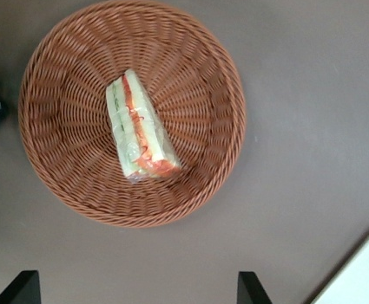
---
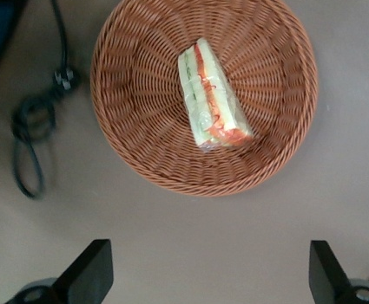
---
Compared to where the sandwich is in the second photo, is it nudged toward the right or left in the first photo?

Left

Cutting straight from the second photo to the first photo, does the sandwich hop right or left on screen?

Left

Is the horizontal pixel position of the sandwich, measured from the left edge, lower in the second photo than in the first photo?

No

